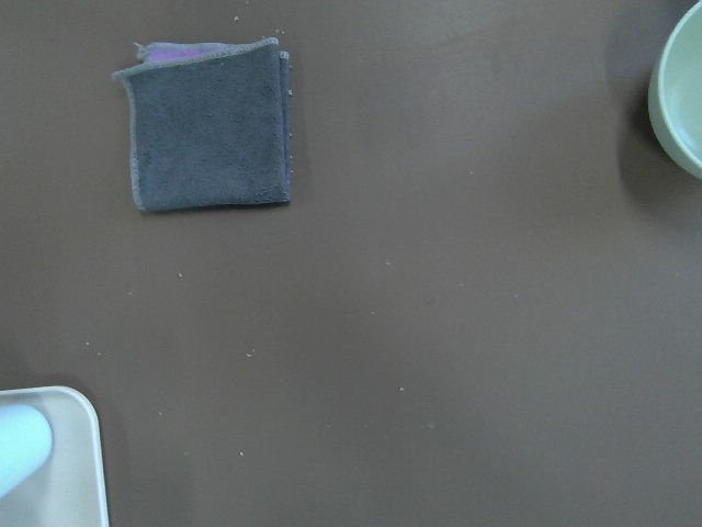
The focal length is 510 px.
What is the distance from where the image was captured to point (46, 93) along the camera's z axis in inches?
16.45

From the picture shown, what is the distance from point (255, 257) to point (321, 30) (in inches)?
7.27

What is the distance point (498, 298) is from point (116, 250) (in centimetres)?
30.3

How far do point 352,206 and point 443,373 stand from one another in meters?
0.144

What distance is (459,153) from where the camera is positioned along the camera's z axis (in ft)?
1.257

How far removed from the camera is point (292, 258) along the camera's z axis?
395 mm

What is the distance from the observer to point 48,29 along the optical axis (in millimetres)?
418

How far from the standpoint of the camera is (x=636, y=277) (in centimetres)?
36.9

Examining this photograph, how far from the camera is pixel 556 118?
1.234 ft

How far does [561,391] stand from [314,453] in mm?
191

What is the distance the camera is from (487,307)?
380 millimetres

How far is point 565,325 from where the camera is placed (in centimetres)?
37.4

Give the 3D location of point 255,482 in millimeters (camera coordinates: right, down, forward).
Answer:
(-76, 172, 395)

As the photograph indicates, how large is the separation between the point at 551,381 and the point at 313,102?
0.910 feet

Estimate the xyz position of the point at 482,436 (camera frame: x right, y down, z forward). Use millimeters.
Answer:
(97, 130, 378)

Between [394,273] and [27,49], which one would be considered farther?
[27,49]

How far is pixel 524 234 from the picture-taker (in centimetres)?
37.7

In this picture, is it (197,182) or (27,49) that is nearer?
(197,182)

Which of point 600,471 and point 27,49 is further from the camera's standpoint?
point 27,49

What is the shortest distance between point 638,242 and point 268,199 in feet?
0.904

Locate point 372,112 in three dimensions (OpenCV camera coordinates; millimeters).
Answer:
(15, -115, 390)
